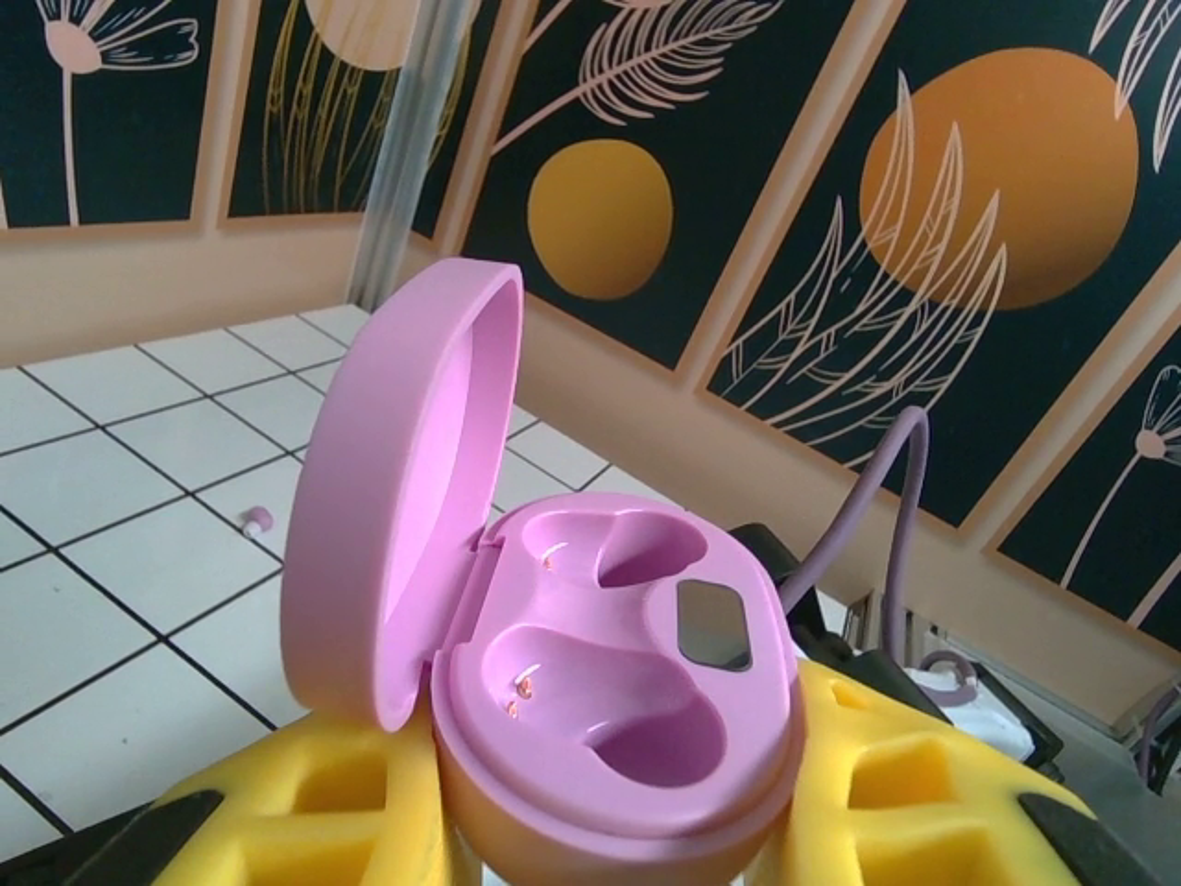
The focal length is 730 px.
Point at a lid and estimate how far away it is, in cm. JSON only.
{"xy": [408, 438], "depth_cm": 6.3}
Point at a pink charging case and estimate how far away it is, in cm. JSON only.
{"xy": [596, 641], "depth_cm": 8.0}
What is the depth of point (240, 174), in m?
0.70
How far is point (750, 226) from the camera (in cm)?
76.5
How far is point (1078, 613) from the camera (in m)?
0.75
